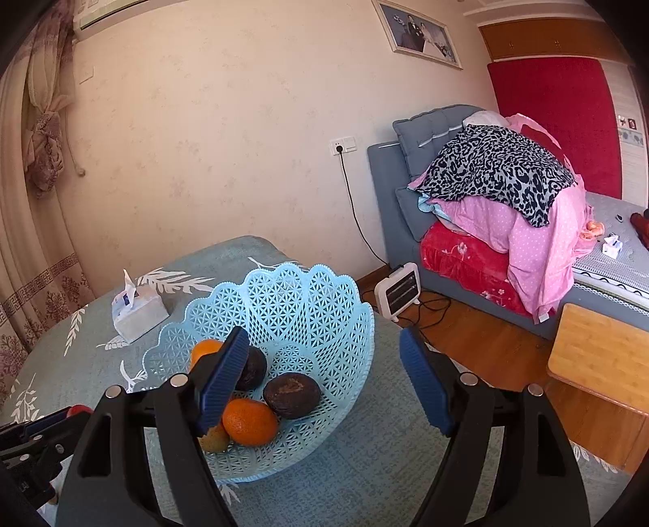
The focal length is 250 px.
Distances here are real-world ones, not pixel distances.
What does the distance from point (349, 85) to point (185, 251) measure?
133.7 centimetres

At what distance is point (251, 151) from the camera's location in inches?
43.81

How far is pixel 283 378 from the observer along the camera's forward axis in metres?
0.17

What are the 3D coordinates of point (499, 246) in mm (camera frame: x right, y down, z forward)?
(799, -87, 912)

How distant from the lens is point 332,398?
15.8 cm

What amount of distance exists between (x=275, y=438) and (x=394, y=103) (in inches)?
73.36

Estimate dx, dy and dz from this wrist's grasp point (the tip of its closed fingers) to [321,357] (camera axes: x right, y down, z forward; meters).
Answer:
(-0.002, 0.044, 0.079)

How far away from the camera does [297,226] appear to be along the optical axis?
4.358 ft

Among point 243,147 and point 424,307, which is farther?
point 424,307

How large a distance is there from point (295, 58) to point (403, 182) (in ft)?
3.24

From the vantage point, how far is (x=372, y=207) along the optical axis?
5.034ft

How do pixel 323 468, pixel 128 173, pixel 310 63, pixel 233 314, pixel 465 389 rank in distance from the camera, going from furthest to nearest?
1. pixel 310 63
2. pixel 128 173
3. pixel 233 314
4. pixel 323 468
5. pixel 465 389

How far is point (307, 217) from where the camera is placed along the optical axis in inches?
52.91

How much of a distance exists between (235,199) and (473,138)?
136.0 cm

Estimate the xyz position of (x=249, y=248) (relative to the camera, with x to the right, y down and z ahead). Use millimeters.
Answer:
(-154, -36, 518)

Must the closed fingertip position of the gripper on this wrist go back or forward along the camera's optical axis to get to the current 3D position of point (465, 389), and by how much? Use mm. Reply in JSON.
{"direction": "back", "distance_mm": 66}

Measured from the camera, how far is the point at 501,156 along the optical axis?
86.4 centimetres

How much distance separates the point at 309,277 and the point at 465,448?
0.21m

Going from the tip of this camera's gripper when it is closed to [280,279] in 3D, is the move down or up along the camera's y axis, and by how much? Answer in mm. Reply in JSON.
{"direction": "up", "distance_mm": 22}

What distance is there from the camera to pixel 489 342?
95.3cm

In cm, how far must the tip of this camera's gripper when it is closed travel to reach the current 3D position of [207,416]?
7.7

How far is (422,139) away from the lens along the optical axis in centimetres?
126.6

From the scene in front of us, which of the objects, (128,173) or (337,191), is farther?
(337,191)

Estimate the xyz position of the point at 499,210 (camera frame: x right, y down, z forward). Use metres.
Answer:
(0.756, -0.236, 0.849)

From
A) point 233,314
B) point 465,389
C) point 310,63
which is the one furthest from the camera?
point 310,63

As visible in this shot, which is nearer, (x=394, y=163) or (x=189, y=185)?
(x=189, y=185)

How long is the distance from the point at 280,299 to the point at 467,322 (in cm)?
120.0
